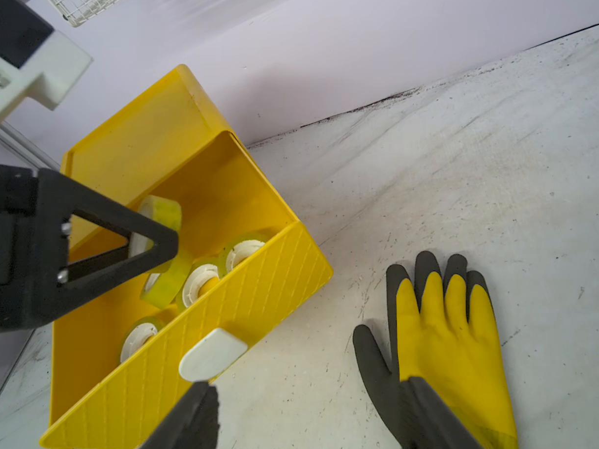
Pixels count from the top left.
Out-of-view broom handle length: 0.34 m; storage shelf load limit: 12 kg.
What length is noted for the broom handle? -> The broom handle's length is noted as 0.34 m.
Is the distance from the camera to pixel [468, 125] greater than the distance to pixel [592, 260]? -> Yes
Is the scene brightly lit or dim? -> Fairly bright, soft light
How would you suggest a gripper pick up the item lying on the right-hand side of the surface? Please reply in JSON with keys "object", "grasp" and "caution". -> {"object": "glove", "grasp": "pinch the fabric around the middle of the palm and lift straight up", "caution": "it is soft and may fold or slip, so close the jaws firmly"}
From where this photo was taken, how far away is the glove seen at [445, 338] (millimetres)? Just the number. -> 299
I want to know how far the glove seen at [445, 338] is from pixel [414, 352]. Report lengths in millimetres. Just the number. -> 32
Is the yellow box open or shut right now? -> The yellow box is open, with its contents showing.
